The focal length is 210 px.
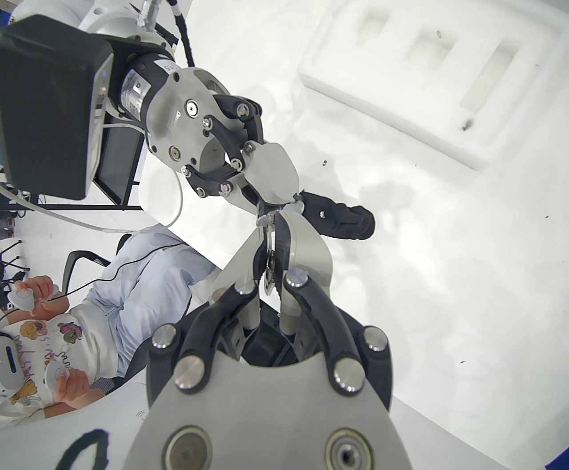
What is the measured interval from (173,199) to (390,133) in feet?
1.587

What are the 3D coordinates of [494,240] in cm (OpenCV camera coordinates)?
(28.8, 2.1, 26.3)

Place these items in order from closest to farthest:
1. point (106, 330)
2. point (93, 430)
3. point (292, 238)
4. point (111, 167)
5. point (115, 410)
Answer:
point (292, 238) < point (93, 430) < point (115, 410) < point (106, 330) < point (111, 167)

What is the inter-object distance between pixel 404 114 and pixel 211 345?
329 millimetres

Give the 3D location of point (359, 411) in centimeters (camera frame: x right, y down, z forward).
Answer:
(2.0, 4.6, 5.0)

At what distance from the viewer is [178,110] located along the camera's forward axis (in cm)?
14.7

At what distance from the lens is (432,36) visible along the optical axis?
25.5 centimetres

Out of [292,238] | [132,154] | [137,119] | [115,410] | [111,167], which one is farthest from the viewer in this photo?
[111,167]

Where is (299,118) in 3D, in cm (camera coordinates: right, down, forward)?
(3.7, -18.7, 37.3)

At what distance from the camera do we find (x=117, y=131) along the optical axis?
93.6 centimetres

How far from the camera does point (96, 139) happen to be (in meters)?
0.098

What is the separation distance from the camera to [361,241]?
33.9 centimetres

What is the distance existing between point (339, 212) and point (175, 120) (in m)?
0.147

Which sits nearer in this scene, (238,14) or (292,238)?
(292,238)

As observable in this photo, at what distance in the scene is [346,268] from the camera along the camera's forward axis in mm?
352

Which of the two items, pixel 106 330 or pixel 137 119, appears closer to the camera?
pixel 137 119

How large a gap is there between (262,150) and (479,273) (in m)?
0.335

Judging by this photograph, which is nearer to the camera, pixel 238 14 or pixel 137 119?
pixel 137 119

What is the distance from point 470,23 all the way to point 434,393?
1.698 ft

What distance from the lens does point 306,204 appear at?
17.6 cm

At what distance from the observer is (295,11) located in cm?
35.7

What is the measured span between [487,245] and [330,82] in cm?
31.5

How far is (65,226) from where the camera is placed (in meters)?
1.923
